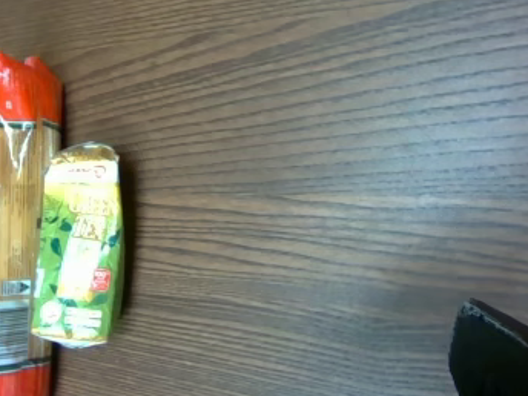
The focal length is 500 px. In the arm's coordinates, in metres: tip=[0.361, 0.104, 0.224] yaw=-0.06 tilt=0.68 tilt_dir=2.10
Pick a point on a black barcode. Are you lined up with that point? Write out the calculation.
Black barcode: at (8, 324)
Where the gripper would land, going straight down: (364, 245)
Offset right in the picture ≈ -0.240 m
Offset up in the picture ≈ -0.062 m
Picture right, in the arm's axes = (cos(yaw), sin(yaw)) = (cos(-0.06), sin(-0.06)) = (0.998, -0.060)
Picture up, in the arm's axes = (-sin(yaw), cos(yaw)) = (0.060, 0.998)
Move = offset right × picture right + offset up × picture up = -0.240 × (0.998, -0.060) + (-0.062) × (0.060, 0.998) = (-0.243, -0.047) m
New position = tip + move = (0.361, 0.104) + (-0.243, -0.047) = (0.118, 0.057) m
Distance to move = √((-0.243)² + (-0.047)²) = 0.248 m
Lined up (within 0.02 m)? 0.248 ≥ 0.02, so no
